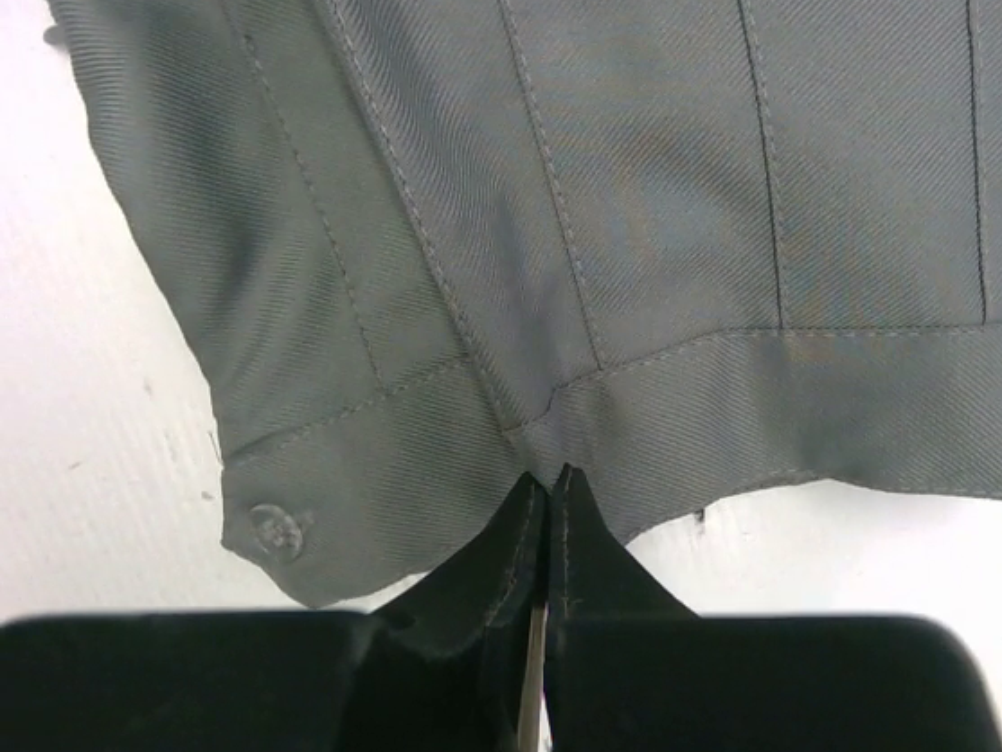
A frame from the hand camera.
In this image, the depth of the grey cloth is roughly 14 cm.
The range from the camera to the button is 16 cm.
